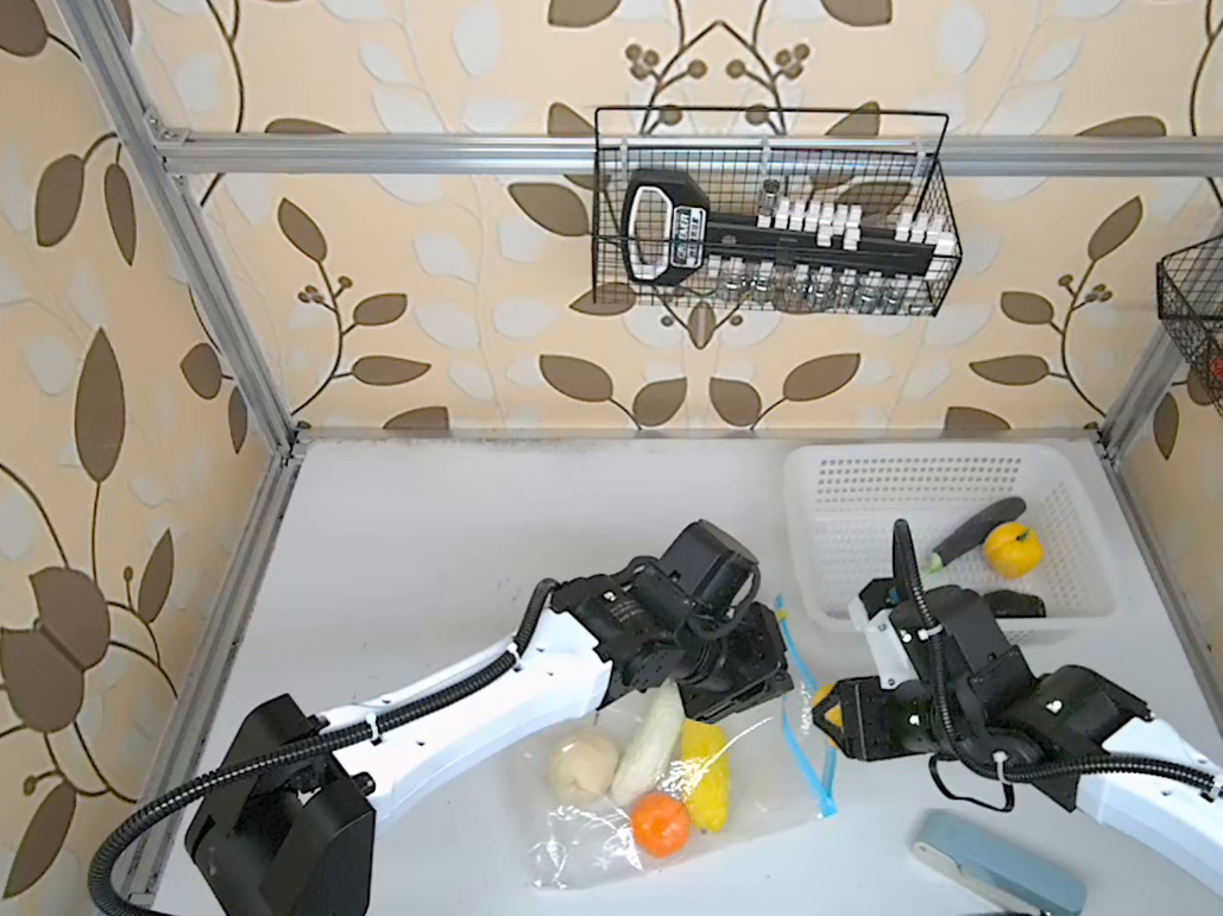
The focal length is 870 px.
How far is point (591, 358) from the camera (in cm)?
117.6
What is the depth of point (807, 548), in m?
1.092
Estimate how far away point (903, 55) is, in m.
0.871
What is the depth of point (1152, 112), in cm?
91.4
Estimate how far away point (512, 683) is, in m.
0.525
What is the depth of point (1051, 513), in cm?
106.4
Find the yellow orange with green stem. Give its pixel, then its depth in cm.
(1014, 550), 102.8 cm
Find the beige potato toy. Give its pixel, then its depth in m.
(586, 768), 0.871 m
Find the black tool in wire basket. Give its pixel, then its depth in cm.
(674, 231), 85.5 cm
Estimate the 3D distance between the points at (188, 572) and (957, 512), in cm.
94.7
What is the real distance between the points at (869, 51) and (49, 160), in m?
0.784
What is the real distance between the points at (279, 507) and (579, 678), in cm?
77.3
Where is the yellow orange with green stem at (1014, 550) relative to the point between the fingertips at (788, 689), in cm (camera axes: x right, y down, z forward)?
30.3, -12.0, 23.0
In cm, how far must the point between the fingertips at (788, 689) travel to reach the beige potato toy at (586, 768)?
22.3
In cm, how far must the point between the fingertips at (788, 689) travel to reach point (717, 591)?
20.0
